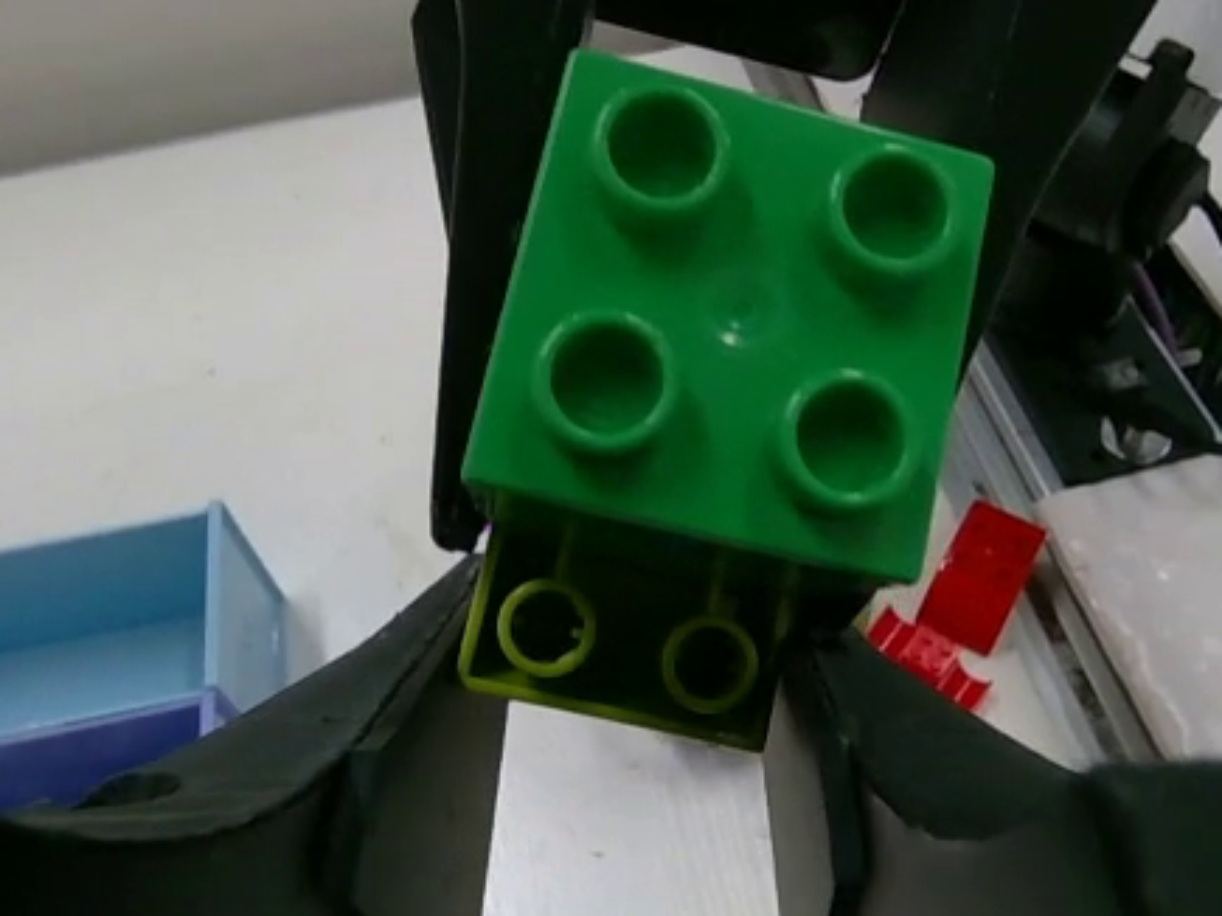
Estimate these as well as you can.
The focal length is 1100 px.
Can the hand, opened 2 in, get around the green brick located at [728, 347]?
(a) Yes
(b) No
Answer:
(a)
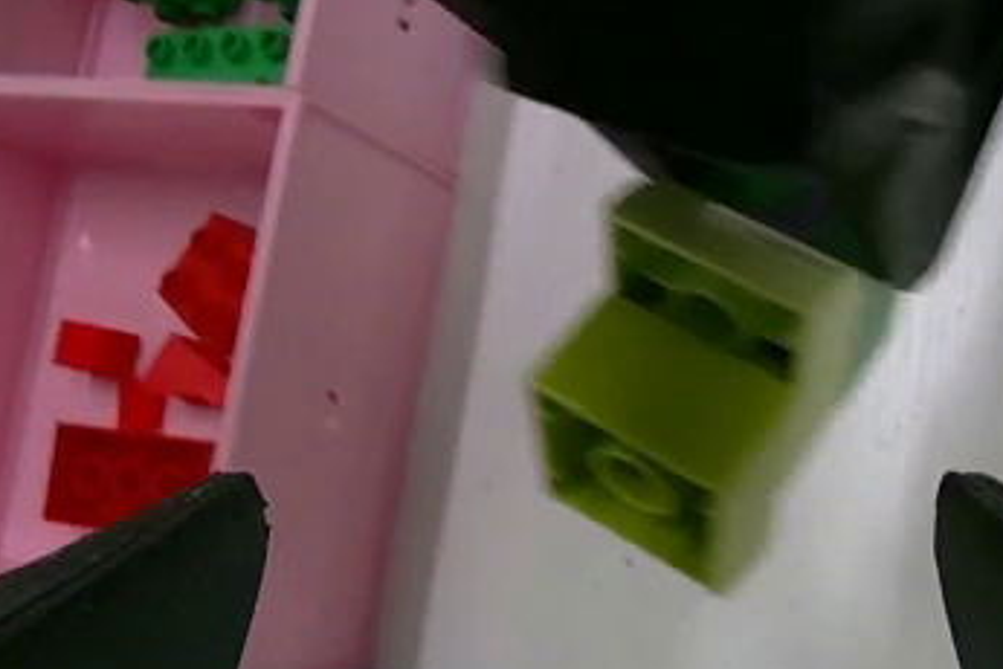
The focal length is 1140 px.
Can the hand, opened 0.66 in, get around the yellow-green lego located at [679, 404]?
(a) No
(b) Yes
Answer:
(a)
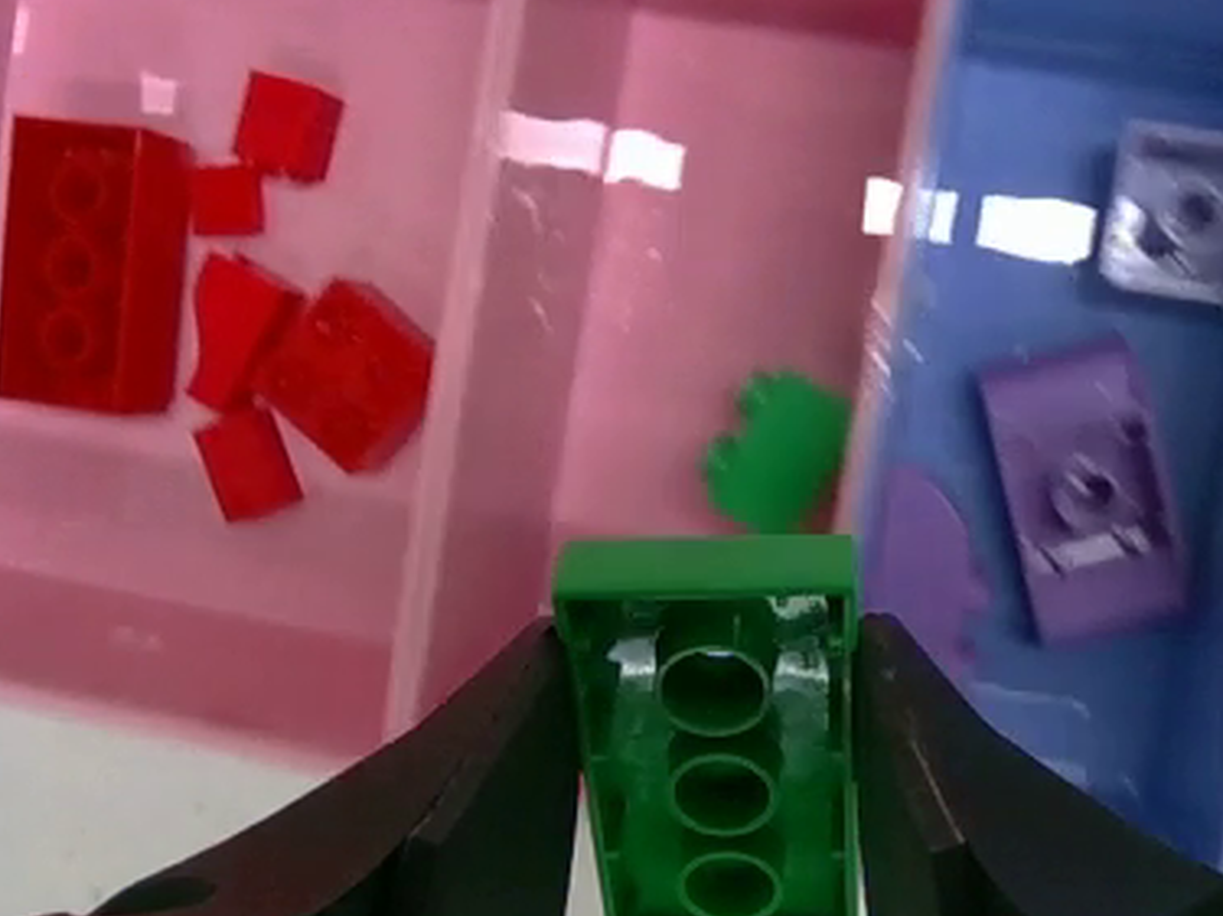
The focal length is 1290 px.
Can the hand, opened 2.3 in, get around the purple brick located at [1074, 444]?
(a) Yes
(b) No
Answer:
(a)
